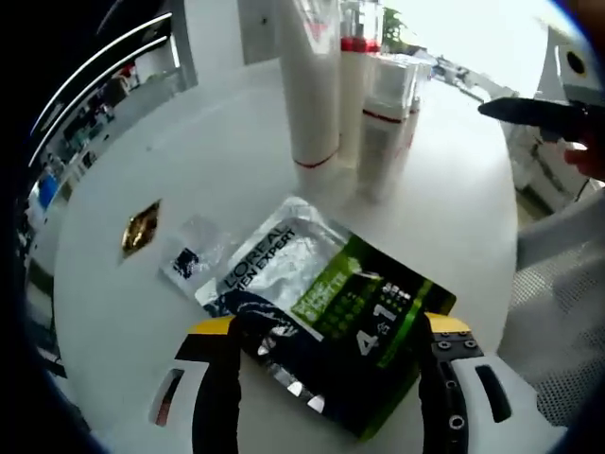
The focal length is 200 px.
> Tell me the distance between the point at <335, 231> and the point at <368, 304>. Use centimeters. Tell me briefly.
Approximately 5.7 cm.
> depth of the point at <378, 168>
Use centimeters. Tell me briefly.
Roughly 13.6 cm from the viewpoint.
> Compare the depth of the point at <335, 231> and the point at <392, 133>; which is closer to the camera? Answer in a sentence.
The closer one is the point at <392, 133>.
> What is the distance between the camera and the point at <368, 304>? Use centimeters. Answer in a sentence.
Its depth is about 12.0 cm.
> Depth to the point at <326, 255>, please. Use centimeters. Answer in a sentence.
It's roughly 13.7 cm from the lens.
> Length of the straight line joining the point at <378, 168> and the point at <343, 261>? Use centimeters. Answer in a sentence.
It's about 7.1 cm.
